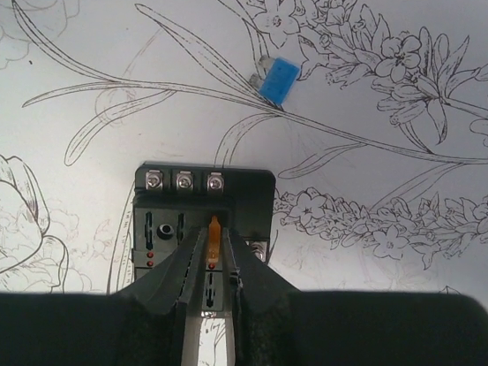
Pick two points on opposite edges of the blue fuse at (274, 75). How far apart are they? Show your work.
Real size ≈ 1.9 cm
Edges: (263, 96), (284, 59)
Apparent size = √((284 - 263)² + (96 - 59)²) = 43 px
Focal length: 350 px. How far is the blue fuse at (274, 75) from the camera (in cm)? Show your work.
Distance = focal length × real size / apparent size = 350 × 1.9 / 43 = 15.5 cm
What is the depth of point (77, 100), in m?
0.166
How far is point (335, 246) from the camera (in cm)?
19.1
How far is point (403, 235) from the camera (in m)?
0.190
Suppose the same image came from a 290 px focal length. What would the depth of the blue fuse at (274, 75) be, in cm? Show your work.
Distance = focal length × real size / apparent size = 290 × 1.9 / 43 = 12.8 cm
